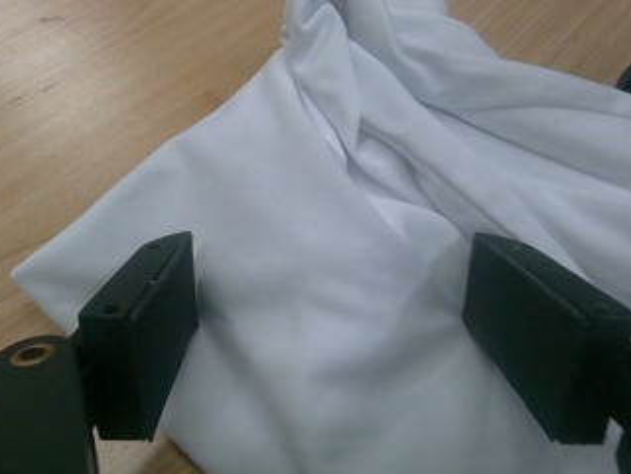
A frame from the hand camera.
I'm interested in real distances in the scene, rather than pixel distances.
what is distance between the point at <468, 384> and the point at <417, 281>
around 2.3 cm
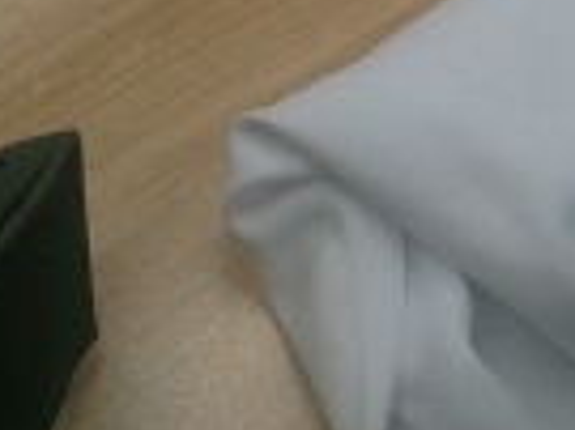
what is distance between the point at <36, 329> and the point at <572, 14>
around 6.6 cm
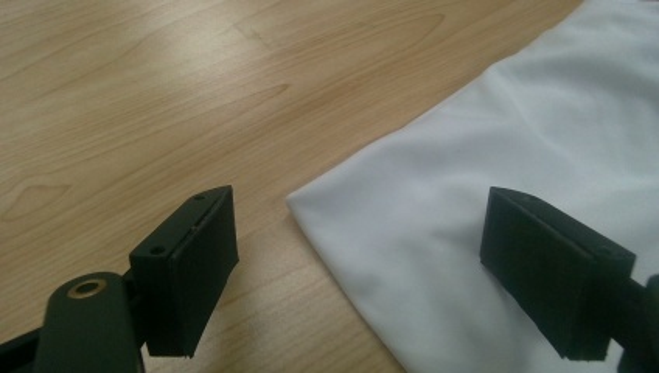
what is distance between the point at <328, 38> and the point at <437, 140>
around 8.6 cm
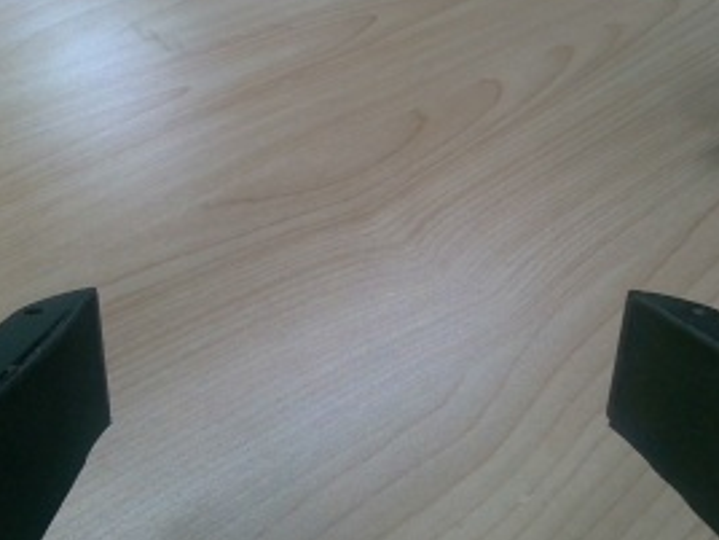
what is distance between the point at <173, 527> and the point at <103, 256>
around 8.7 cm
